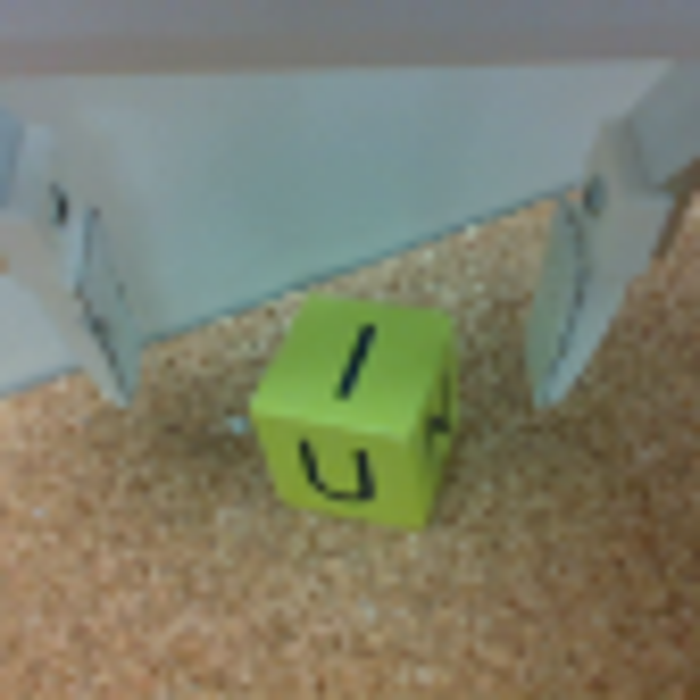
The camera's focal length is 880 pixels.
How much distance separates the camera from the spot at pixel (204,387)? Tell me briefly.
It's roughly 210mm from the lens.
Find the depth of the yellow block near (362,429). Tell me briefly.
Looks like 159mm.
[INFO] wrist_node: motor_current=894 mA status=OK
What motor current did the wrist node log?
The wrist node logged a motor current of 894 mA.
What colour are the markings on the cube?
Black or very dark blue
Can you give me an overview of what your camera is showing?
A small cube with dark markings on its faces sits on a speckled, cork-like surface, between the two fingers of my open gripper. Behind it is a pale, flat area with a straight edge that runs diagonally across the view.
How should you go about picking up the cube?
Centre the fingers on either side of it, then close them gently on two opposite faces.
